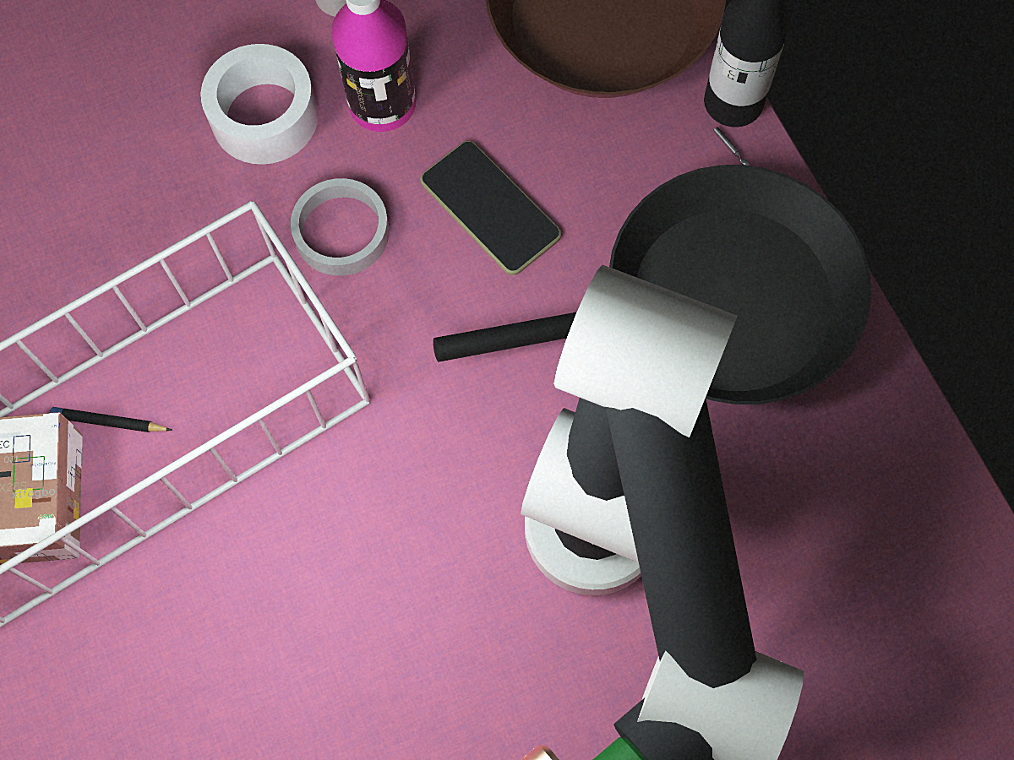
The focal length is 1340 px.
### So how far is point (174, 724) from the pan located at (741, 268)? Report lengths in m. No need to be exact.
0.7

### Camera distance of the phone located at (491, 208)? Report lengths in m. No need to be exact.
1.3

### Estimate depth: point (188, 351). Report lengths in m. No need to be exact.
1.3

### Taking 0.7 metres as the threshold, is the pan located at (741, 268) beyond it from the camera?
yes

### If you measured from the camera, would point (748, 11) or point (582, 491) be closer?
point (582, 491)

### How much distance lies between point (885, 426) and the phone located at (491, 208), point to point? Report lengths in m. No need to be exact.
0.4

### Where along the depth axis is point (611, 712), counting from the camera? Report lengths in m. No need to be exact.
1.1

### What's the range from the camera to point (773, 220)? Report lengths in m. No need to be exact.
1.3

